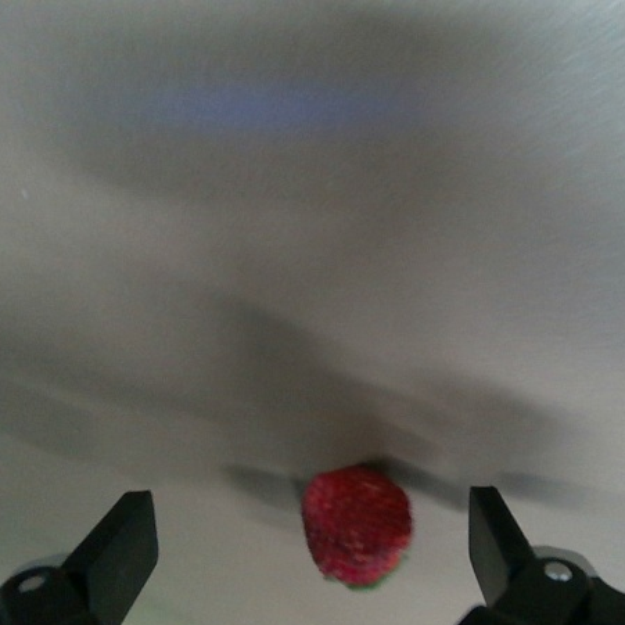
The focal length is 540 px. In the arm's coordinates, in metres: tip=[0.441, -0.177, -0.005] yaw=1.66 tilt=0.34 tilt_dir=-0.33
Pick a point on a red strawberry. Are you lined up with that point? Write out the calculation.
Red strawberry: pixel (355, 512)
Going straight down, the gripper lands at: (313, 529)
Error right in the picture ≈ 0.013 m
Error up in the picture ≈ 0.016 m
Picture right, in the arm's axes = (cos(yaw), sin(yaw)) = (cos(1.66), sin(1.66)) = (-0.089, 0.996)
Picture up, in the arm's axes = (-sin(yaw), cos(yaw)) = (-0.996, -0.089)
Move = error right × picture right + error up × picture up = 0.013 × (-0.089, 0.996) + 0.016 × (-0.996, -0.089) = (-0.017, 0.012) m
Goal = tip + move = (0.441, -0.177) + (-0.017, 0.012) = (0.424, -0.165) m
Distance to move = √((-0.017)² + 0.012²) = 0.021 m
Lined up (within 0.02 m)? 0.021 ≥ 0.02, so no
